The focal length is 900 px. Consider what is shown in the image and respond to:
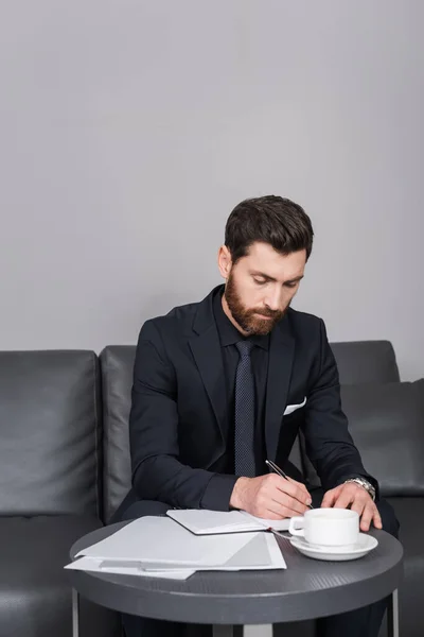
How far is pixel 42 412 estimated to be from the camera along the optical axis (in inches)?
99.0

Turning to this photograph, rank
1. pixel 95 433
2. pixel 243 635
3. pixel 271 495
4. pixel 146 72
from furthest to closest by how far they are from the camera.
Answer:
pixel 146 72 > pixel 95 433 > pixel 271 495 > pixel 243 635

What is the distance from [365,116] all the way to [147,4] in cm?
84

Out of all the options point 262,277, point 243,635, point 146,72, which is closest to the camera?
point 243,635

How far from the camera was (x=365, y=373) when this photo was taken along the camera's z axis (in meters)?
2.81

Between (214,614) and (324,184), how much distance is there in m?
2.16

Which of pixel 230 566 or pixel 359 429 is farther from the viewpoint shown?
pixel 359 429

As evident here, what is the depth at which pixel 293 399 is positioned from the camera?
206 centimetres

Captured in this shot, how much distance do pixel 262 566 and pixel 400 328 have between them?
2.02 m

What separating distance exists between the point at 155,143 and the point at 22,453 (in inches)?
45.5

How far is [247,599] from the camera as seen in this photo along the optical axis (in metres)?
1.20

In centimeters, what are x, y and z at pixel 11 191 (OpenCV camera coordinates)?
(-65, -41, 294)

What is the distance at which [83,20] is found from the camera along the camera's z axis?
9.82 feet

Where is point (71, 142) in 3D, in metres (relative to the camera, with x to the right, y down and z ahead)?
(-0.46, -0.58, 2.97)

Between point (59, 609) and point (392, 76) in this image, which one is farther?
point (392, 76)

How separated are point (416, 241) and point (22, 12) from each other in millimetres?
1548

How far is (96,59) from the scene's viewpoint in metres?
3.00

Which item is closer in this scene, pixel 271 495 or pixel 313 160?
pixel 271 495

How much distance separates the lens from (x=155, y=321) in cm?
210

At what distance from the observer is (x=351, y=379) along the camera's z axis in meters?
2.80

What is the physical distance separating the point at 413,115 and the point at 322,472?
1681 mm

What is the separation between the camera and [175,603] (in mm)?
1209

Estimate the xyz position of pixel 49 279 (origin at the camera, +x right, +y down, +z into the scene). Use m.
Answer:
(-0.53, -0.13, 2.96)
